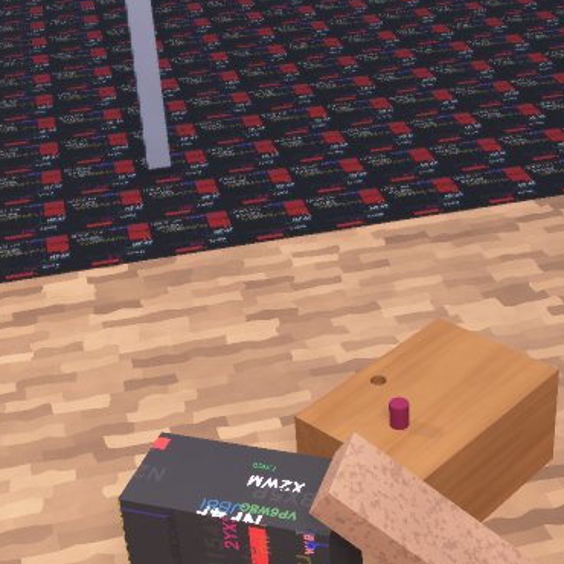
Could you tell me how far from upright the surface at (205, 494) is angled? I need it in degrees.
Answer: 90°
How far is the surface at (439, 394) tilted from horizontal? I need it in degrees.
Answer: 0°
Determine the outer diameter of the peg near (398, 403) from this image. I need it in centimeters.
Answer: 1.0 centimetres
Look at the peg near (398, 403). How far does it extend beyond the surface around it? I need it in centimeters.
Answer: 1.3 centimetres
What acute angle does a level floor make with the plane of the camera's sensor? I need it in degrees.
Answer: 59°
